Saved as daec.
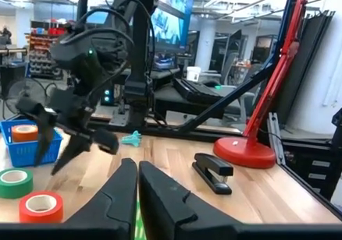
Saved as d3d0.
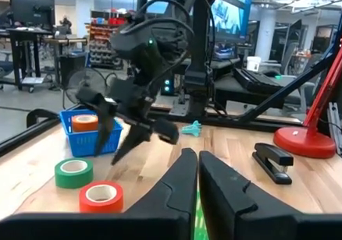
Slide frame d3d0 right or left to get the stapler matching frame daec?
left
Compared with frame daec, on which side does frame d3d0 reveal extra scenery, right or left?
left
